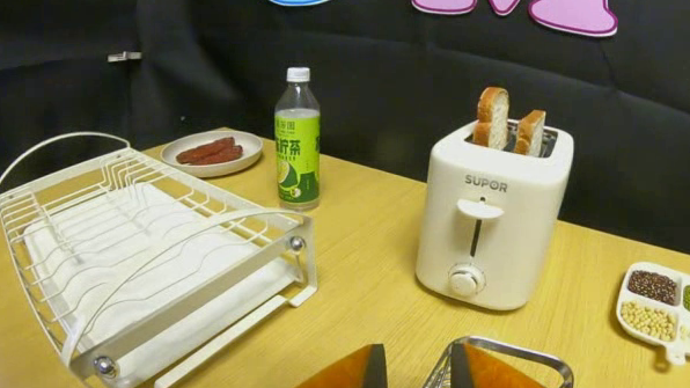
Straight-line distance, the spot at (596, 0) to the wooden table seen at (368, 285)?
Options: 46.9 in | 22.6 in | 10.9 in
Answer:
22.6 in
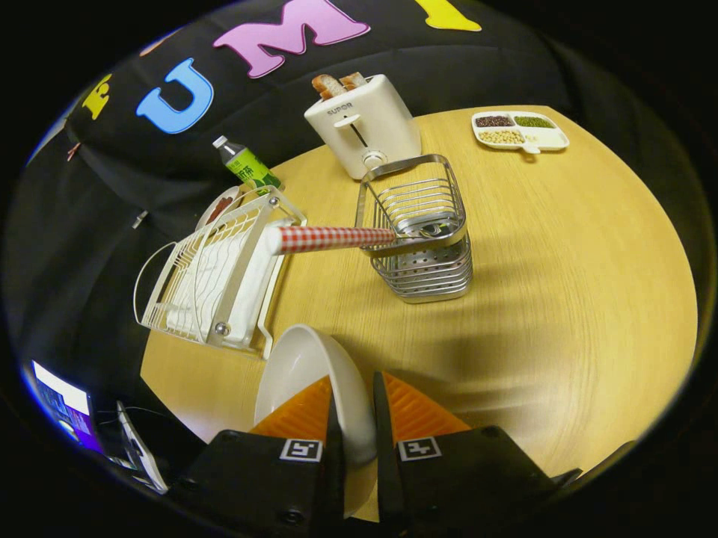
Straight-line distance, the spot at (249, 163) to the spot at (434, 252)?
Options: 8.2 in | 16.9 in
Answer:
16.9 in
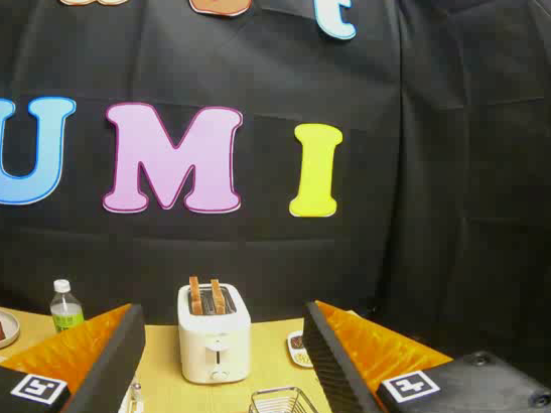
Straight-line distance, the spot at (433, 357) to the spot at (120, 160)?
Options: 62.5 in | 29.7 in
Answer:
29.7 in
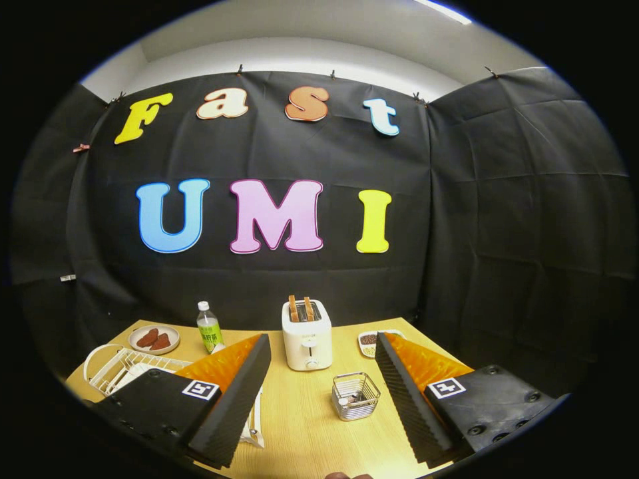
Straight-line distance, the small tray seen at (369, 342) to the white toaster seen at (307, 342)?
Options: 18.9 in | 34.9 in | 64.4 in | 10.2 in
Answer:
10.2 in
